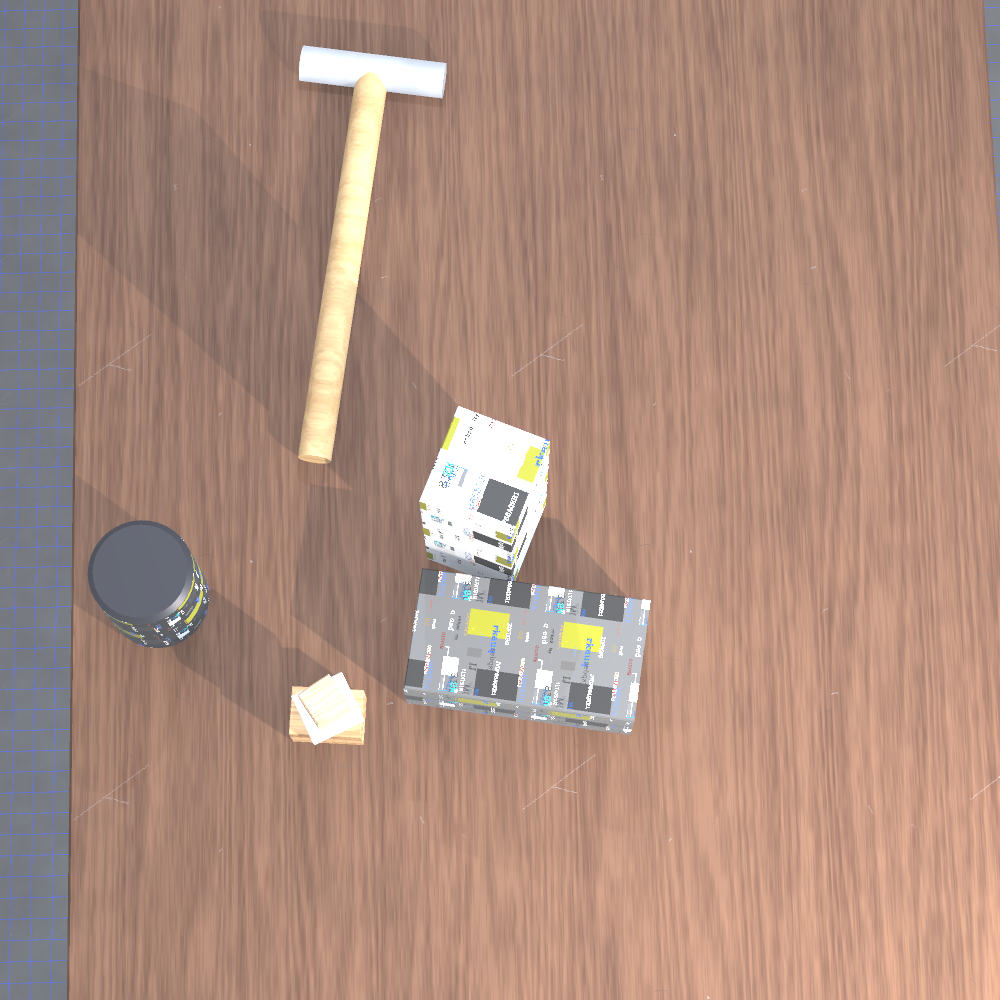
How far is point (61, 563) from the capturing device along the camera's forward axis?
2.881m

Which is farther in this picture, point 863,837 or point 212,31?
point 212,31

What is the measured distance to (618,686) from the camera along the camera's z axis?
6.292 feet

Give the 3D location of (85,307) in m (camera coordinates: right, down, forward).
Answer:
(-0.313, -0.145, 2.053)

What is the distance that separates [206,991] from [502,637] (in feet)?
1.084

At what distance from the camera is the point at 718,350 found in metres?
2.044

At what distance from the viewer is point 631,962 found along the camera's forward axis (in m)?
1.946

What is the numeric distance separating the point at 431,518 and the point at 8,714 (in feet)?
3.650

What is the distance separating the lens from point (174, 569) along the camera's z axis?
1897 millimetres

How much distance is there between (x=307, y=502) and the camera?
202.0cm

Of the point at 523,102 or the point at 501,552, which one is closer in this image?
the point at 501,552

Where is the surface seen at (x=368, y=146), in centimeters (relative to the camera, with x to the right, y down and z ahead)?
(-9.9, -26.7, 205.5)

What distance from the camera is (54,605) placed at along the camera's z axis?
2871 millimetres

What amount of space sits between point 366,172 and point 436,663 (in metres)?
0.389

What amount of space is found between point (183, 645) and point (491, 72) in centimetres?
50.0

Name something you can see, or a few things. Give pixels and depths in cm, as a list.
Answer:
- block (324,702): 188.4 cm

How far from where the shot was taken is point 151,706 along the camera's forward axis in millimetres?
1987
